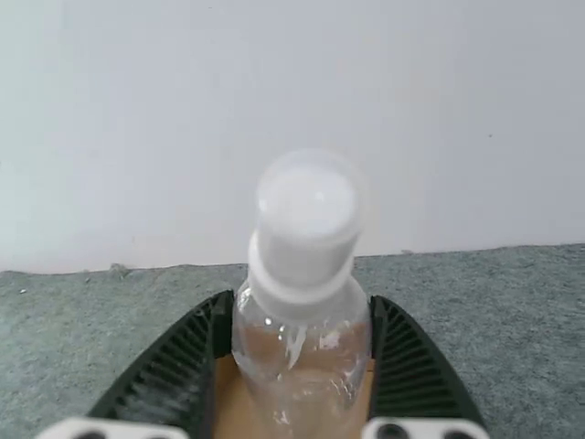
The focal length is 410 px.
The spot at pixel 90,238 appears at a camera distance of 609 mm.
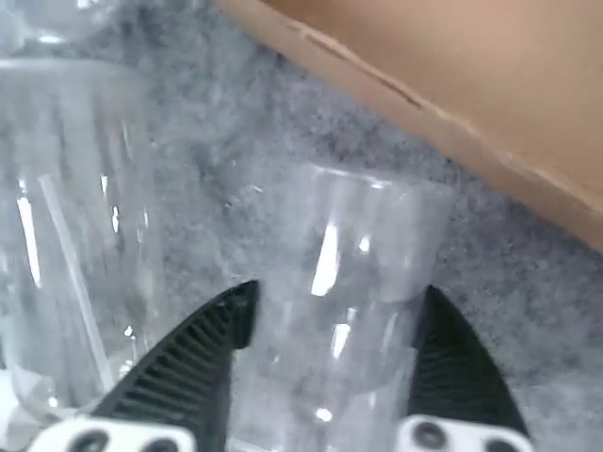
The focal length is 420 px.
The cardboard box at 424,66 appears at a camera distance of 125 mm.
